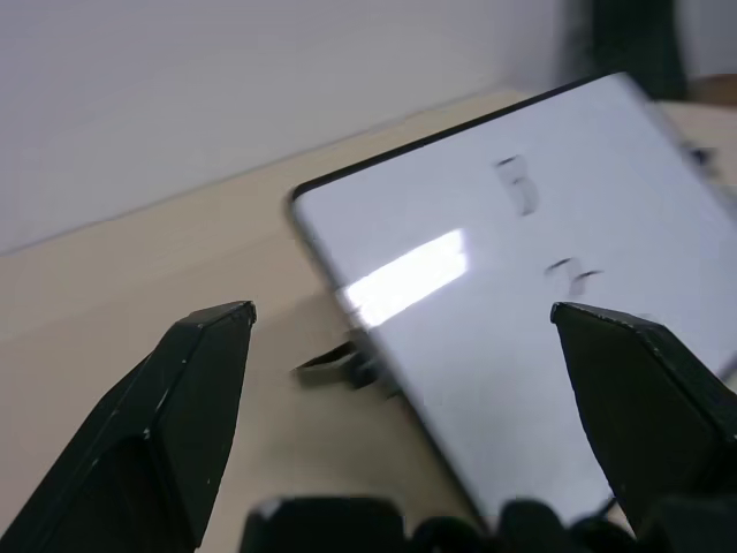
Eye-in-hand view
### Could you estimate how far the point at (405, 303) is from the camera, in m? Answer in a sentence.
Along the camera's viewing axis, the point at (405, 303) is 0.203 meters out.

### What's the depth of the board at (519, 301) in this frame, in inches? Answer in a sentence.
The z-distance from the camera to the board at (519, 301) is 8.7 inches.

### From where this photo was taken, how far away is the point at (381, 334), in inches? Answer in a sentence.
Seen from the camera, the point at (381, 334) lies at a depth of 7.6 inches.

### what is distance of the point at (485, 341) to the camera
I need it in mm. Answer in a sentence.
The estimated depth of the point at (485, 341) from the camera is 207 millimeters.

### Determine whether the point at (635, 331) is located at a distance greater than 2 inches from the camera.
Yes

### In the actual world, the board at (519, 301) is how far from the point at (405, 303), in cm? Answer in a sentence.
The vector from the board at (519, 301) to the point at (405, 303) has a length of 6.0 centimeters.

